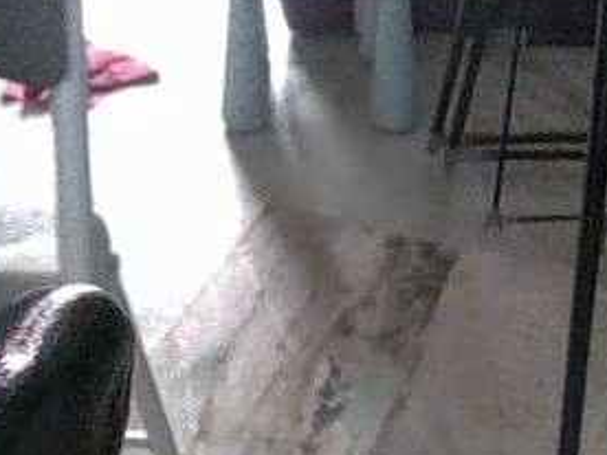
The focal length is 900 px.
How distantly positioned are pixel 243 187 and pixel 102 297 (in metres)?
1.198

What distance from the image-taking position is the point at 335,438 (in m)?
0.946

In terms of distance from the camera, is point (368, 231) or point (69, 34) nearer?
point (69, 34)

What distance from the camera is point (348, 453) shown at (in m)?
0.930

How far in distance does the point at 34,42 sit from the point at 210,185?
82.7cm

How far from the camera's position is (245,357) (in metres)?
1.042

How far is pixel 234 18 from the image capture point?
1.318m

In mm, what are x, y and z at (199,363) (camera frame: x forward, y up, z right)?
(1034, -156, -118)

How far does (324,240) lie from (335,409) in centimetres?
28.9

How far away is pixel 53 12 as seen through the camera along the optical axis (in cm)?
46.7

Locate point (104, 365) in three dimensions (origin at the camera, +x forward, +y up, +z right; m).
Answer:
(0.092, -0.014, -0.020)

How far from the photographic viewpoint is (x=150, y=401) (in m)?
0.681

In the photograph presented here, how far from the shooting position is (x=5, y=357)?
0.080 m

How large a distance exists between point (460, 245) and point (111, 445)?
1113mm

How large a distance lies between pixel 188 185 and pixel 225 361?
13.55 inches

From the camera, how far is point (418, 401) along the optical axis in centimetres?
98.3

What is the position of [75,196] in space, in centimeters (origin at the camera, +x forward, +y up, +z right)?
(49.0, 1.6, -12.0)

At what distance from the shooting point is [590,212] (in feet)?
2.083

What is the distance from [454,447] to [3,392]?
0.904 meters
